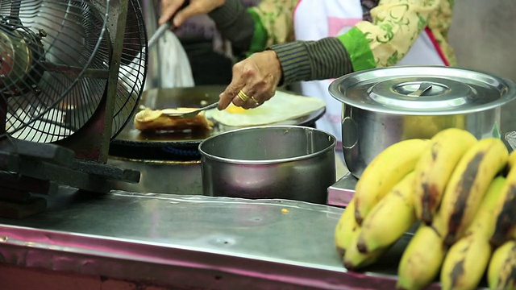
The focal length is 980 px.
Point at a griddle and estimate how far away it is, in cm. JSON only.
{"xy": [181, 138], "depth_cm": 217.6}
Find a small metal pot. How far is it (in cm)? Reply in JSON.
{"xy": [268, 163], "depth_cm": 176.3}
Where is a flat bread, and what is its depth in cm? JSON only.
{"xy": [170, 122], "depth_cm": 224.0}
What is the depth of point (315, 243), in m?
1.59
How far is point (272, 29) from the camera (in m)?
2.81
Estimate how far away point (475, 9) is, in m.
2.85
